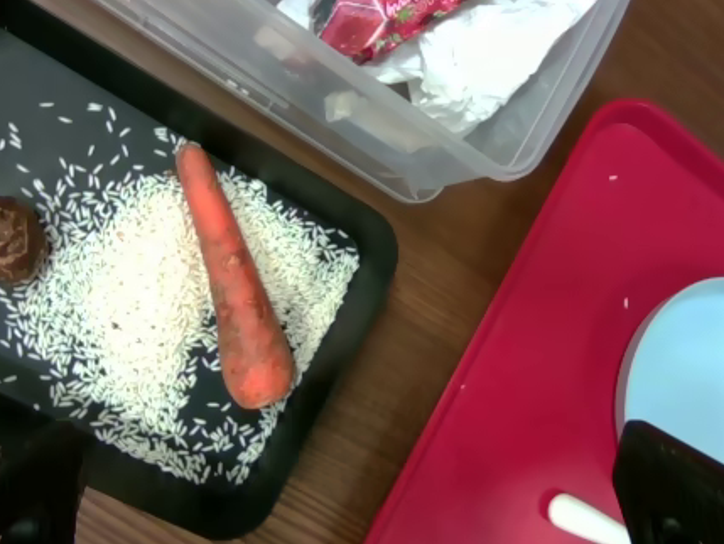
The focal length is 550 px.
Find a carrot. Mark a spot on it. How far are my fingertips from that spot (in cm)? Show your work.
Where the fingertips would meet: pixel (347, 449), depth ≈ 9.5 cm
Carrot: pixel (253, 345), depth ≈ 27.8 cm
Forward = object depth − fingertip depth = 27.8 − 9.5 = 18.3 cm
Right of the fingertips ≈ -4.9 cm
Down from the fingertips ≈ 1.2 cm
Distance = √(forward² + right² + down²) = √(18.3² + (-4.9)² + 1.2²) = 19.0 cm
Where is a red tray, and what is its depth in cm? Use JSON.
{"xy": [653, 222], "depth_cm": 39.9}
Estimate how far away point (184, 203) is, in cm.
30.7
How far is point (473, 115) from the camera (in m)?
0.322
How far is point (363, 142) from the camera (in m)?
0.322
